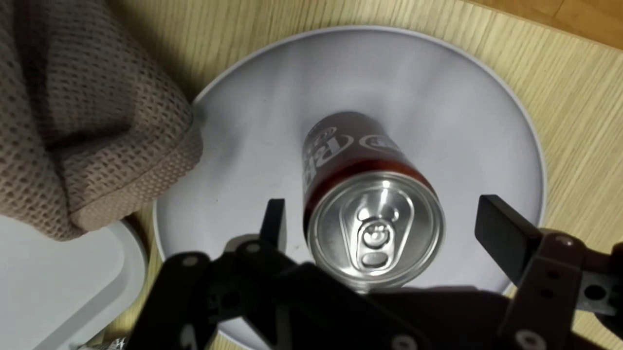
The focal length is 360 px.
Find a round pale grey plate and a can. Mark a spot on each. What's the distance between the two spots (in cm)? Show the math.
Round pale grey plate: at (388, 73), depth ≈ 21.4 cm
Can: at (373, 215), depth ≈ 13.6 cm
Difference in the image plane ≈ 7.9 cm
Depth difference = 21.4 - 13.6 = 7.8 cm
Distance = sqrt(difference in the image plane^2 + depth difference^2) = sqrt(7.9^2 + 7.8^2) = 11.1 cm
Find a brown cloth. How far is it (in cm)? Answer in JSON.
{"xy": [100, 137], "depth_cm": 19.3}
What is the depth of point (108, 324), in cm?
29.0
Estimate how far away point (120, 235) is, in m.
0.24
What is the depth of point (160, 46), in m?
0.21
